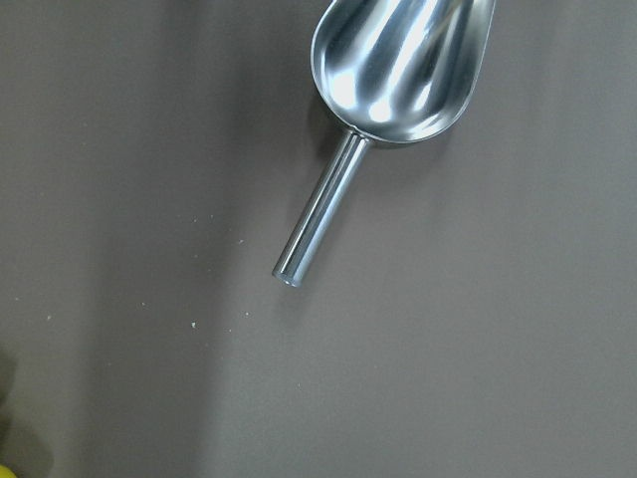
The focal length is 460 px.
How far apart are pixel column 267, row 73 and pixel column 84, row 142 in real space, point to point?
0.129 meters.

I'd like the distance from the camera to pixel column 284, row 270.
0.258 meters.

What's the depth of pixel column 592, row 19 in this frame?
0.305 meters.

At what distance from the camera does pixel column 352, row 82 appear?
0.275 meters.

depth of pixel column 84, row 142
0.303 meters.

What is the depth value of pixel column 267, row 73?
0.303 meters.

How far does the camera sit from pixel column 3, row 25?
0.297 meters.

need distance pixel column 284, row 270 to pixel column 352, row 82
0.120 meters.

